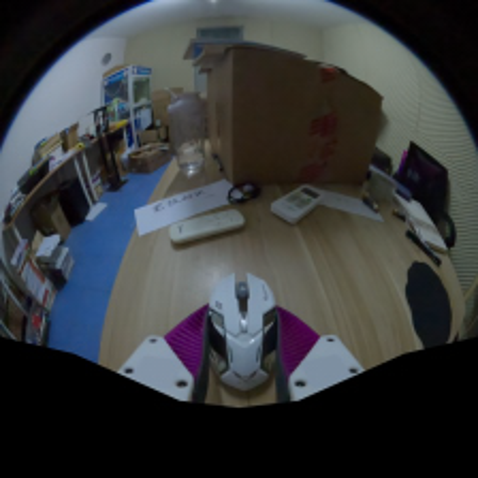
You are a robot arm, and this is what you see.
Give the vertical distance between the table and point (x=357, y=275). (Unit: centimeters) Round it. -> 0 cm
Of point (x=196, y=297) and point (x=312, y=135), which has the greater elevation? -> point (x=312, y=135)
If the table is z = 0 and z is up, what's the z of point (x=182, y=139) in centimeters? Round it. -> 10 cm
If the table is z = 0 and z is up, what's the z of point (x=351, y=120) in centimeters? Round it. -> 19 cm
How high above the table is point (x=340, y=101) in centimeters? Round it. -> 23 cm
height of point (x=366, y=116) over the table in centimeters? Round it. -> 21 cm
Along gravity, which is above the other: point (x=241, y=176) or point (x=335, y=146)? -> point (x=335, y=146)
